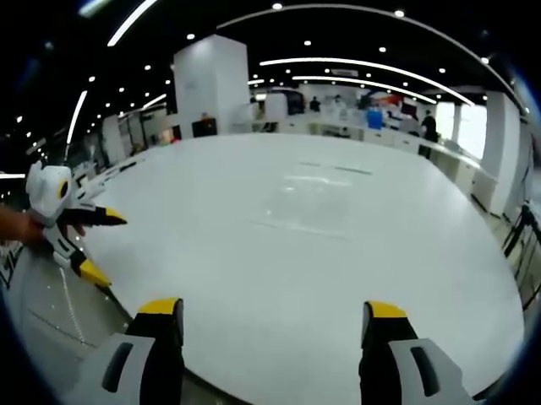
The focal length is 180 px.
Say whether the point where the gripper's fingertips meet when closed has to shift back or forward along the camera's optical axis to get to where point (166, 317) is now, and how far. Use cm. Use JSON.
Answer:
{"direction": "back", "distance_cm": 6.3}

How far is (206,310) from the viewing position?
16.4 cm

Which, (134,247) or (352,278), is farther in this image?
(134,247)

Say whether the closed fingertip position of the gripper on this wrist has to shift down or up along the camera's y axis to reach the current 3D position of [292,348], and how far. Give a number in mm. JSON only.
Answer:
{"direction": "down", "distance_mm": 77}

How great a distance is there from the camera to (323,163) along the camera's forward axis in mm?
469

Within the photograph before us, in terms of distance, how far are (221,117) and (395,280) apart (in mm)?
2034

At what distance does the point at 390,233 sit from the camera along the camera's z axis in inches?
9.46

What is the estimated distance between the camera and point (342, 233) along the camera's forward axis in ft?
0.826

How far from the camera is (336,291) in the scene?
0.177 m

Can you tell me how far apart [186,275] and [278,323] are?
130mm

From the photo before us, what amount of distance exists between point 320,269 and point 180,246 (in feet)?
0.667

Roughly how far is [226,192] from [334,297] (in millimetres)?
283

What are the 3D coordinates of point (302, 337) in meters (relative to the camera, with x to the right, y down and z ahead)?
(0.030, 0.125, 0.139)

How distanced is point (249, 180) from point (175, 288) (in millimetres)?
283

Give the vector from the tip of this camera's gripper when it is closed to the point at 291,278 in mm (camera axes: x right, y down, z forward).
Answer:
(12, 26, 69)

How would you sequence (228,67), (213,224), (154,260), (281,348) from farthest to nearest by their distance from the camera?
(228,67) > (213,224) > (154,260) > (281,348)

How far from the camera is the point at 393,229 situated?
0.248 meters

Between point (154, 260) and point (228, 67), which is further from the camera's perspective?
point (228, 67)

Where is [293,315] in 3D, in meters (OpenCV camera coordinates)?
(0.023, 0.110, 0.159)

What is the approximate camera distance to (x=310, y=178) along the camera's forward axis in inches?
15.52

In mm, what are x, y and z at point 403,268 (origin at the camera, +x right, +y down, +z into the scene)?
(181, 82, 185)

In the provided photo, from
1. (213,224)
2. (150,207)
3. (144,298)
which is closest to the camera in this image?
(144,298)

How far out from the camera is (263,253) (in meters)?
0.231

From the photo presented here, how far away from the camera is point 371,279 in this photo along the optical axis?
182 mm

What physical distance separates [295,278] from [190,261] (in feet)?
0.465

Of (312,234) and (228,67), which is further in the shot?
(228,67)

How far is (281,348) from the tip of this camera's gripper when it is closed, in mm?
76
